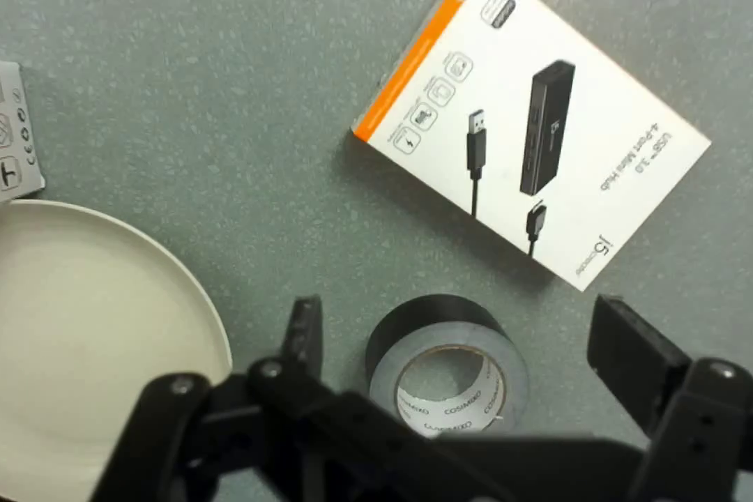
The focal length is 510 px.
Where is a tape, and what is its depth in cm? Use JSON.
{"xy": [435, 314], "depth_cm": 36.7}
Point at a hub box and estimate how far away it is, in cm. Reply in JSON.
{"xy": [590, 125], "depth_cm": 32.3}
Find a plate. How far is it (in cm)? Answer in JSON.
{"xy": [60, 327], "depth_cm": 39.4}
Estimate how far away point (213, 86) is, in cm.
35.2
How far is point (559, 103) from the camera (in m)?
0.319
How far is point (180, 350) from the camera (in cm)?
40.2
